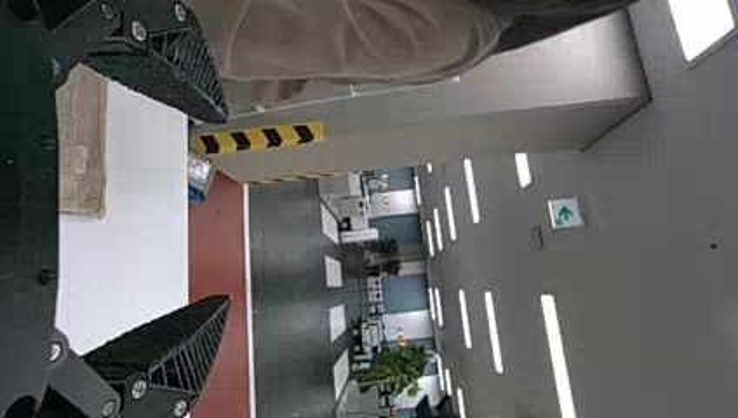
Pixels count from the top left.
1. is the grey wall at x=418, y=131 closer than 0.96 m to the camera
no
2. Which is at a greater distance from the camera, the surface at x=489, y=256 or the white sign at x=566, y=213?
the surface at x=489, y=256
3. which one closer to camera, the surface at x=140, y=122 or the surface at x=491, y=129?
the surface at x=140, y=122
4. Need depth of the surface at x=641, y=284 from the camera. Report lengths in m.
2.40 m
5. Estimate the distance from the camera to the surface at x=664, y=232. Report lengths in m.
2.15 m
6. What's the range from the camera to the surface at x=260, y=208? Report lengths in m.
3.48 m
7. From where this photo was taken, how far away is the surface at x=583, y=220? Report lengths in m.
2.94 m
